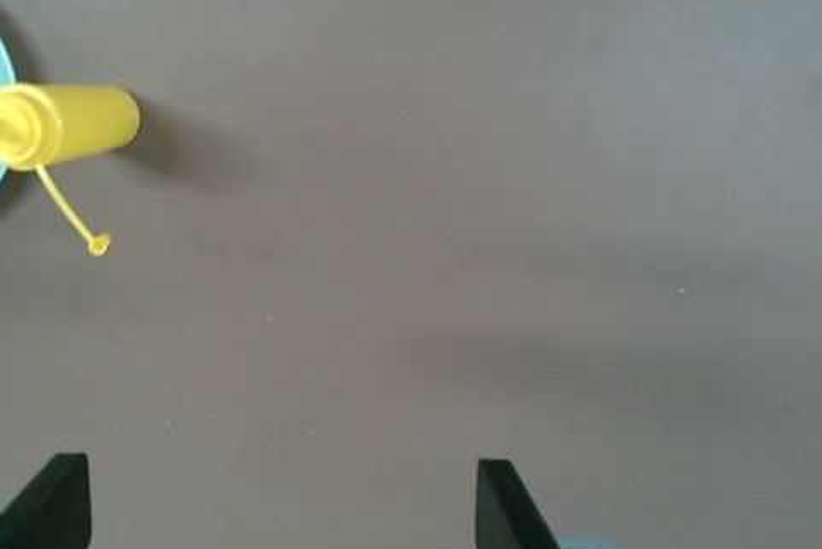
> Estimate the left/right move needed to align the gripper with the yellow squeeze bottle. In cm, please.
Estimate: 14.9 cm to the left.
> Need depth of the yellow squeeze bottle from the camera. In cm, please.
Roughly 35.2 cm.
> In the camera's picture, would you move the gripper up or down to point at the yellow squeeze bottle?
It has to go up to point at the yellow squeeze bottle.
